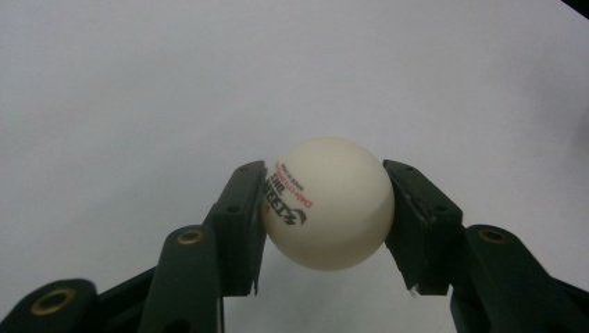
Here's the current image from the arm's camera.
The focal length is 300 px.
Query: Need depth of the point at x=61, y=224 from the camera. Measure in mm. Answer in JSON.
Result: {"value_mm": 142}
Query: Need depth of the point at x=554, y=199 from the camera. Measure in mm. Answer in JSON.
Result: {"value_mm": 225}
Query: Need depth of the point at x=228, y=271 from the camera. Measure in mm. Answer in JSON.
Result: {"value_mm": 73}
Query: Need depth of the point at x=386, y=128 from the camera. Measure in mm. Answer in JSON.
Result: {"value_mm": 213}
Query: Need depth of the point at x=418, y=318 from the camera. Measure in mm. Answer in JSON.
Result: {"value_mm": 164}
Query: Need depth of the point at x=79, y=163 from the camera. Measure in mm. Answer in JSON.
Result: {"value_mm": 155}
Query: Depth of the point at x=139, y=189 from the viewer in mm? Answer in JSON.
Result: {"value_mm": 157}
